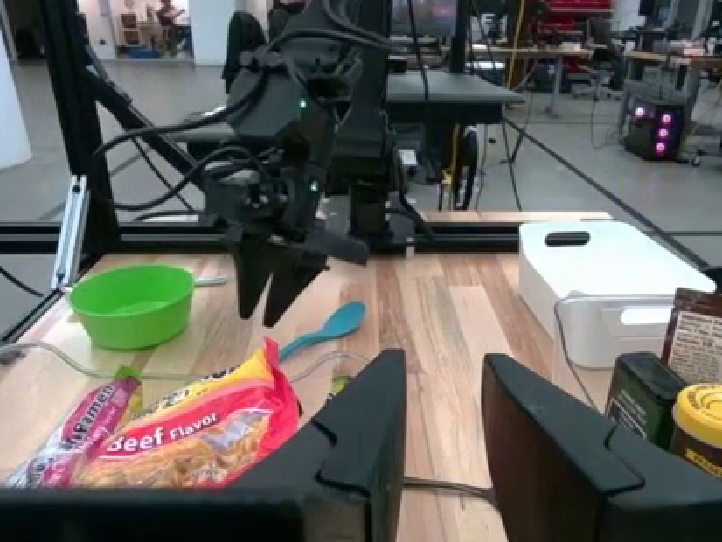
Q1. Of the spot at pixel (638, 383) and the spot at pixel (76, 483), which one is farther from the camera?
(A) the spot at pixel (76, 483) (B) the spot at pixel (638, 383)
A1. B

Q2. please estimate depth for the spot at pixel (579, 118)
(A) 67.3 inches (B) 227.1 inches (C) 123.6 inches
A2. B

Q3. Camera-to-spot at pixel (208, 408) range?
(A) 52.3 inches (B) 24.6 inches (C) 111.4 inches (D) 11.5 inches
A3. D

Q4. Guess how far the spot at pixel (235, 446) is from the lens.
(A) 98.4 inches (B) 21.8 inches (C) 10.3 inches (D) 46.3 inches
A4. C

Q5. is the spot at pixel (397, 385) nearer to camera compared to the spot at pixel (217, 249)
(A) No (B) Yes
A5. B

Q6. dist the spot at pixel (235, 446) to the spot at pixel (638, 383)?
(A) 10.6 inches (B) 6.6 inches (C) 2.6 inches (D) 4.1 inches
A6. A

Q7. Distance between the spot at pixel (397, 385) and the spot at pixel (76, 483) please
(A) 10.1 inches (B) 5.5 inches
A7. A

